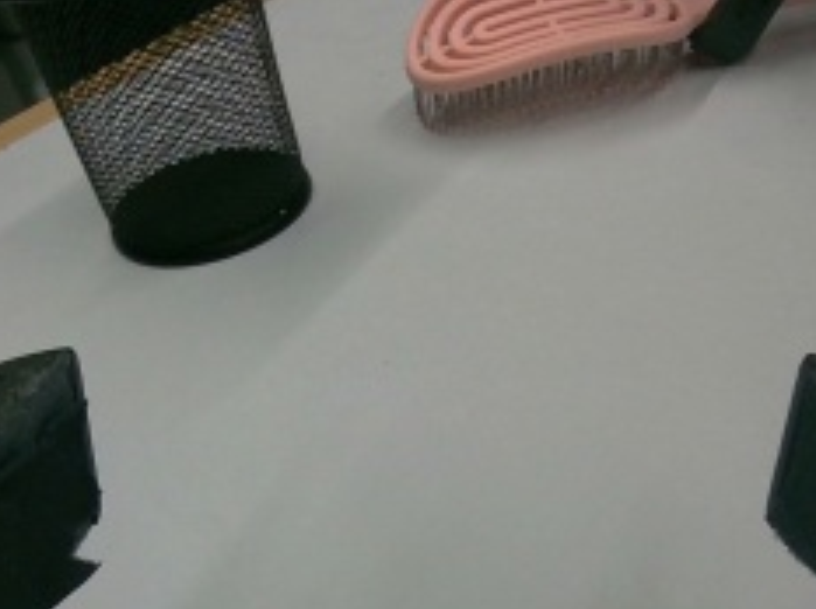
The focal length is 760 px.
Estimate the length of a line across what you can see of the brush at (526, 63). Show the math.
Physical span ≈ 14.5 cm
Edge pixels: (408, 63), (737, 63)
Span in the image = 737 − 408 = 329 px
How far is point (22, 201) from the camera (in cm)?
35.6
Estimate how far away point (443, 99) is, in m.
0.352
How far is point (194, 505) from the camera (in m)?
0.196
